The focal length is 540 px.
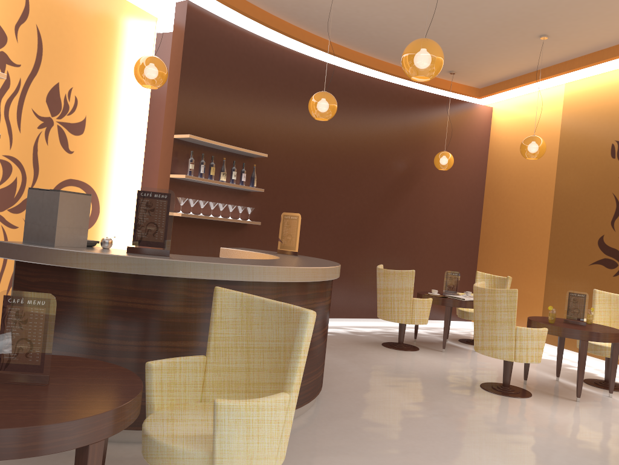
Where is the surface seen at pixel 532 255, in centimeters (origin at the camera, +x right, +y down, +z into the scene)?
(336, 35, 809)

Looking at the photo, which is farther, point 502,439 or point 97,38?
point 97,38

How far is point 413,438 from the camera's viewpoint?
3686 millimetres

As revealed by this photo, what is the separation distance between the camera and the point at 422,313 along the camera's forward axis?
21.6ft

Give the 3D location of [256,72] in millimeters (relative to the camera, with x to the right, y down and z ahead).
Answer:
(-690, -2056, 6918)

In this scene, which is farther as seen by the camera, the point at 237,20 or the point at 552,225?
the point at 552,225

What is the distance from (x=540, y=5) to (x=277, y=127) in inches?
135

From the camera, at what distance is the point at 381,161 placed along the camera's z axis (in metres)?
8.34

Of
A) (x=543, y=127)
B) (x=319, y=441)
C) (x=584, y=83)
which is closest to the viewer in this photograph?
(x=319, y=441)

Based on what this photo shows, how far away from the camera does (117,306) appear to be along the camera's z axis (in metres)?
3.10

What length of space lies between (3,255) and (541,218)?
23.4 ft

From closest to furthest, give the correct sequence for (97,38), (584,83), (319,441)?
(319,441)
(97,38)
(584,83)

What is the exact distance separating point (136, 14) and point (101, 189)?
2.13 m

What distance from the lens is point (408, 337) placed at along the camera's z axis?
300 inches

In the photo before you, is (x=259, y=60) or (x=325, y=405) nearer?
(x=325, y=405)

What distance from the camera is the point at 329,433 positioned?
3.63 meters

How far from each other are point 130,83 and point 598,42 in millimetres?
5684

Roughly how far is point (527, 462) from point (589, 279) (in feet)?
14.5

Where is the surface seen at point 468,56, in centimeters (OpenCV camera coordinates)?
(222, -245, 747)

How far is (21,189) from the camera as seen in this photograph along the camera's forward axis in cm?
526

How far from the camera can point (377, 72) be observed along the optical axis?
8.21m

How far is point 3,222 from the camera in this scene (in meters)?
5.13

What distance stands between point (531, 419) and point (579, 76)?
5202mm
